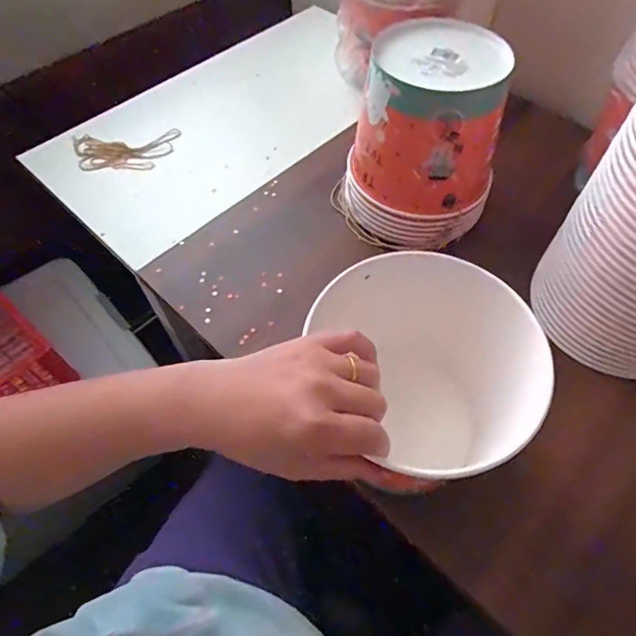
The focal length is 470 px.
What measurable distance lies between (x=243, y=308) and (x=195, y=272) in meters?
0.070

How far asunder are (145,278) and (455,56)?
389 mm

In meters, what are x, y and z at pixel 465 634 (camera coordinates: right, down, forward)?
(0.143, 0.304, 0.468)

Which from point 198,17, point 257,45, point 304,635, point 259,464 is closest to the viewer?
point 259,464

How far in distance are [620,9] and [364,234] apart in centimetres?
59.0

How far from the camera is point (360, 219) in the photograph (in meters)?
0.545

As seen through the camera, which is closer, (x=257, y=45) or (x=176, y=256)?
(x=176, y=256)

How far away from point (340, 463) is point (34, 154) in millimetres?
597

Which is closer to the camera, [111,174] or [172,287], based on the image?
[172,287]

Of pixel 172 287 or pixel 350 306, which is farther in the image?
pixel 172 287

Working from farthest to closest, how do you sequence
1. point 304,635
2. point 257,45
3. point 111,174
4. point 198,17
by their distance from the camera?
point 198,17
point 257,45
point 111,174
point 304,635

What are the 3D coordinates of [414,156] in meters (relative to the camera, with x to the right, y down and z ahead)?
(0.093, -0.155, 0.443)

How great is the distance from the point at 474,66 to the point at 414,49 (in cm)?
6.0

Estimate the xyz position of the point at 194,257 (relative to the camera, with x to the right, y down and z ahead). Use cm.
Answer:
(-13.7, -6.9, 52.7)

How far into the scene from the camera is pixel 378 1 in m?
0.561

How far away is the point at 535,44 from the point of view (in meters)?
0.737

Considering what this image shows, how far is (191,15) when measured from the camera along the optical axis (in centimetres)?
96.6

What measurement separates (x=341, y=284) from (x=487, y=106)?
0.228 m

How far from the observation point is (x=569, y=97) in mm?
807

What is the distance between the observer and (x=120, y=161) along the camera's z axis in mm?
616

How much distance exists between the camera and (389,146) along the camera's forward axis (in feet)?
1.489

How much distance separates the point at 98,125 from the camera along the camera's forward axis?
2.172ft

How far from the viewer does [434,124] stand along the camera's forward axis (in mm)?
412
